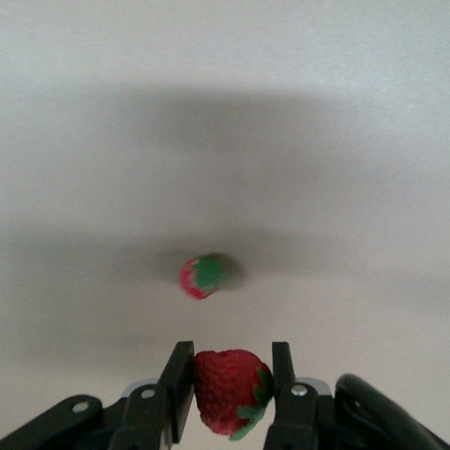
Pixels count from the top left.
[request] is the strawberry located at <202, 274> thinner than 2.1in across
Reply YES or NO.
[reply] YES
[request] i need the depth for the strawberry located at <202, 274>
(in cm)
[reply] approximately 26.8cm
